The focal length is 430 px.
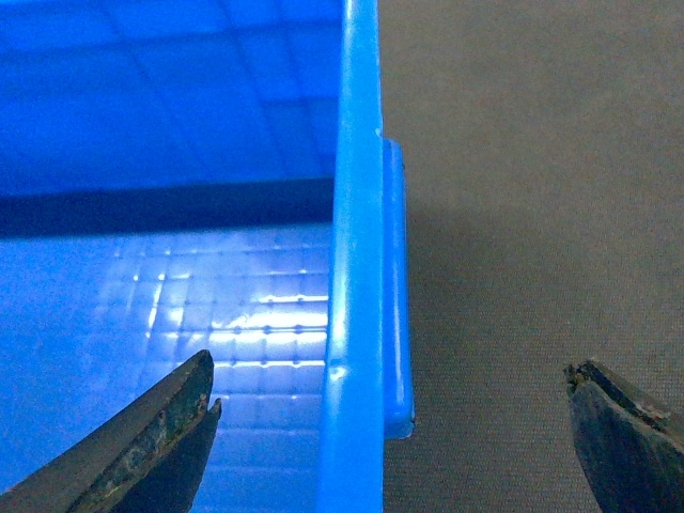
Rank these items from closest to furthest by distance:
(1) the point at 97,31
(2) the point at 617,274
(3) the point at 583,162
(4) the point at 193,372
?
1. (4) the point at 193,372
2. (1) the point at 97,31
3. (2) the point at 617,274
4. (3) the point at 583,162

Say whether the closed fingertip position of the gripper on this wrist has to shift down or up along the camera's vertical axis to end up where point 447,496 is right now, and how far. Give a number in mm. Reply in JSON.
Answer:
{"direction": "down", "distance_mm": 104}

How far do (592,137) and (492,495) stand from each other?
0.297m

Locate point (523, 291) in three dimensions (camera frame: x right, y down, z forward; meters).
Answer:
(0.118, 0.019, 0.292)

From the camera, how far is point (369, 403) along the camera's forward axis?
0.101 m

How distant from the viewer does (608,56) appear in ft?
1.361

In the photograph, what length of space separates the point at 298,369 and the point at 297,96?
0.168 meters

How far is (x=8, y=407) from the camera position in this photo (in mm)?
282

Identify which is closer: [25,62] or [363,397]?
[363,397]

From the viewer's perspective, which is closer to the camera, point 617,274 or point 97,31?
point 97,31

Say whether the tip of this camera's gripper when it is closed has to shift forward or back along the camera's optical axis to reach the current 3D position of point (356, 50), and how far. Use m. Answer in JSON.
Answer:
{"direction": "forward", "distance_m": 0.061}

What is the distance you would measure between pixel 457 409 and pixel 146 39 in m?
0.274

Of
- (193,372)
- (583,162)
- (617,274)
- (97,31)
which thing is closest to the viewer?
(193,372)

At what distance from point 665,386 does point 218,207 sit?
327 mm

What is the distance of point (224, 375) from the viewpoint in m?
0.275

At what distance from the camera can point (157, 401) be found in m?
0.078

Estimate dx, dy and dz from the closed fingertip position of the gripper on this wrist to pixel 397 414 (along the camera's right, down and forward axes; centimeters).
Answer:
(0.5, 2.3, 2.9)

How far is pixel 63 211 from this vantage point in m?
0.362

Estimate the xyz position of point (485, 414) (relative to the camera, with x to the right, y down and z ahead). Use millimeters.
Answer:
(79, 89, 252)

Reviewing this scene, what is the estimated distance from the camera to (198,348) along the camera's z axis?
0.287m

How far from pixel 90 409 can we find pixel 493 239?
299 millimetres

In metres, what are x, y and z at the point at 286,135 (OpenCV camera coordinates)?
(-0.043, -0.087, 0.288)

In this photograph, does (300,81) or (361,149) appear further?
(300,81)

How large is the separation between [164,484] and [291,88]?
22.7 cm

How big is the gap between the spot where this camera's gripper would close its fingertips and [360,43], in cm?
12.9

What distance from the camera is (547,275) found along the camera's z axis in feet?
0.973

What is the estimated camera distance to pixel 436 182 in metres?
0.355
